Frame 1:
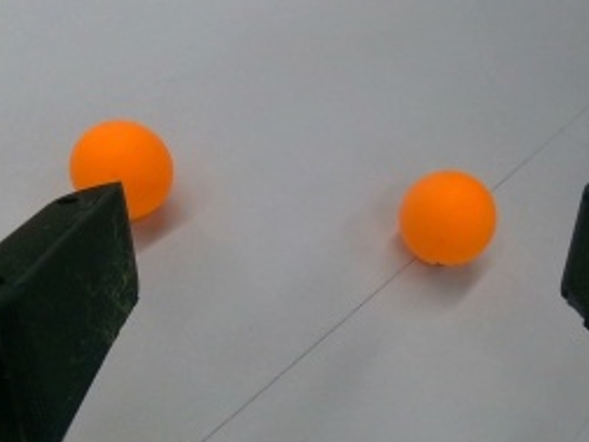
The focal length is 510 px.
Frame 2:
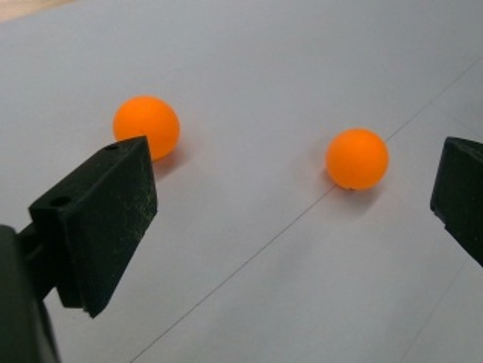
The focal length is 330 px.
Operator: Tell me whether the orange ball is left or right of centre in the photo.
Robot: right
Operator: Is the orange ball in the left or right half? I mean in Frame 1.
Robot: right
